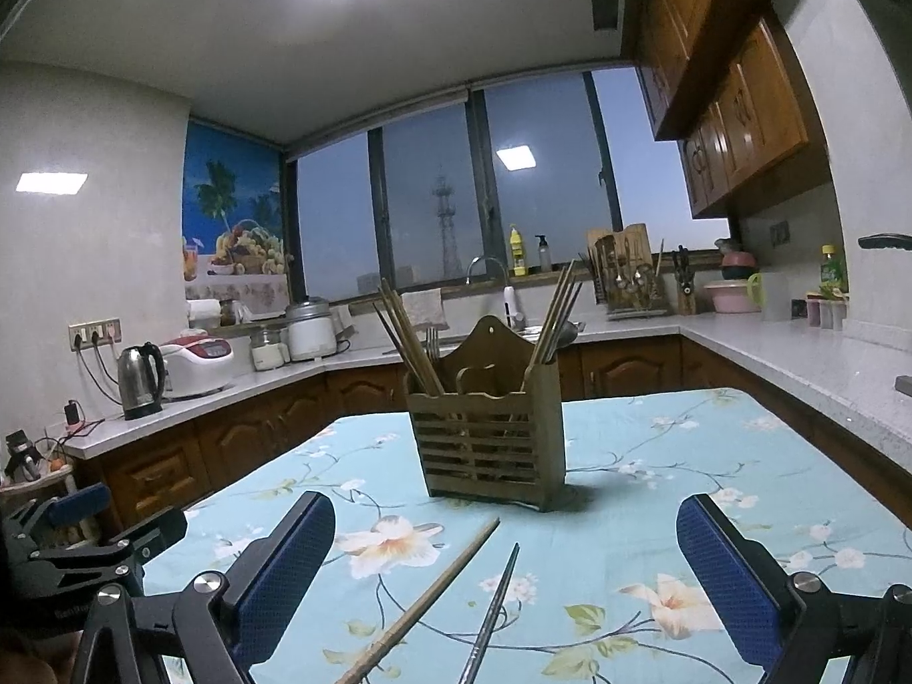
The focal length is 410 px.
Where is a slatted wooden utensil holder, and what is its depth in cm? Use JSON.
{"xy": [492, 440], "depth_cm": 38.6}
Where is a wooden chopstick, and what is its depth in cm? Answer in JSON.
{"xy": [429, 596], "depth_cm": 26.2}
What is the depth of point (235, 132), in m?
1.76
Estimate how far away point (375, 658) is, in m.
0.20
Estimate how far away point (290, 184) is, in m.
2.26
